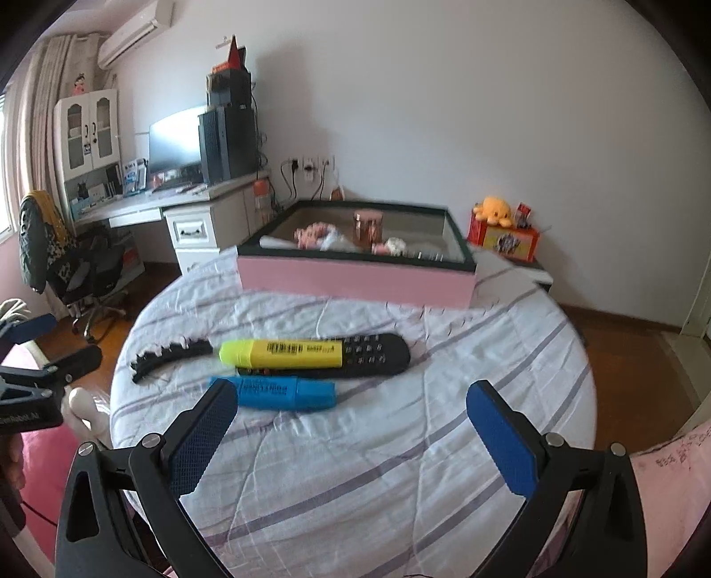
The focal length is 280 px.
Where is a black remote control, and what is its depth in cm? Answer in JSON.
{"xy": [369, 356], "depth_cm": 22.1}
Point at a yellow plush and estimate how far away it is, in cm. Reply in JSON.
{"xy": [494, 211], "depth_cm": 104.9}
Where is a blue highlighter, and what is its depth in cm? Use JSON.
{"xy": [277, 394], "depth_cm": 18.6}
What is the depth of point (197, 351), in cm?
22.7
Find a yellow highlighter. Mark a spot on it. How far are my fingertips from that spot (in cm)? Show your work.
Where the fingertips would meet: at (352, 380), depth ≈ 12.9 cm
Yellow highlighter: at (250, 354), depth ≈ 20.2 cm
Forward = object depth - fingertip depth = 20.2 - 12.9 = 7.3 cm
Right of the fingertips ≈ -7.9 cm
Down from the fingertips ≈ 0.2 cm
Straight-line distance = √(forward² + right² + down²) = √(7.3² + (-7.9)² + 0.2²) = 10.8 cm
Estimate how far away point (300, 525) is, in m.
0.116
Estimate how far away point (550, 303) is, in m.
0.299
